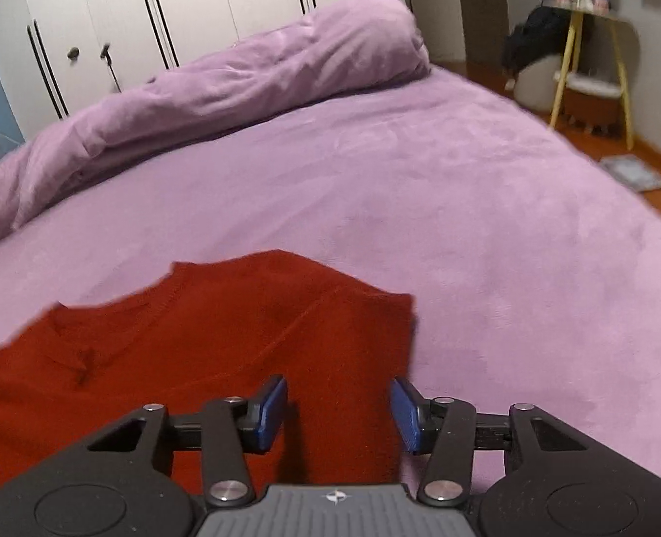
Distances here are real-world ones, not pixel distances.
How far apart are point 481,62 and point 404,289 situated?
11.238 ft

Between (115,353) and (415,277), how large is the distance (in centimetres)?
23.7

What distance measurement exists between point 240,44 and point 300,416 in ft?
2.623

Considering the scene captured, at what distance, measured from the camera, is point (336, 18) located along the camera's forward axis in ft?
2.037

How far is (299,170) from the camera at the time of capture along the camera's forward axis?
16.26 inches

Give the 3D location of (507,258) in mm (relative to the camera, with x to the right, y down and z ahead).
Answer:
(125, -9, 236)

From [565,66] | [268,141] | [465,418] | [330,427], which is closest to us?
[465,418]

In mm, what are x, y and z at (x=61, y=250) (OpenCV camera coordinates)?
(-423, -38, 458)

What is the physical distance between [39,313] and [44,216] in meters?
0.464

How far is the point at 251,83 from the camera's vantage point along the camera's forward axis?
0.626 meters

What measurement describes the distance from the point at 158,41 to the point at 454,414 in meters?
2.163

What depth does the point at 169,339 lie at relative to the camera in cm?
24.5

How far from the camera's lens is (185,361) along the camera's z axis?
226 millimetres

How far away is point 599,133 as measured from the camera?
149.2 cm

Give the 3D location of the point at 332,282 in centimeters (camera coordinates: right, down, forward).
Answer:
(0.1, 0.9, 23.7)

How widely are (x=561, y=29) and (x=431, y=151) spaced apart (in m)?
1.853

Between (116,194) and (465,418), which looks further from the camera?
(116,194)

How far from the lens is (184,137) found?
658mm

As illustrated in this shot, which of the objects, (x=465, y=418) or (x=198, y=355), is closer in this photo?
(x=465, y=418)

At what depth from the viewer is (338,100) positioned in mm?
627

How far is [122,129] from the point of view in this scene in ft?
2.021

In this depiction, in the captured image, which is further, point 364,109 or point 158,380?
point 364,109

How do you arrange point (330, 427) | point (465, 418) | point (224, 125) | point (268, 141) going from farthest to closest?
point (224, 125) → point (268, 141) → point (330, 427) → point (465, 418)
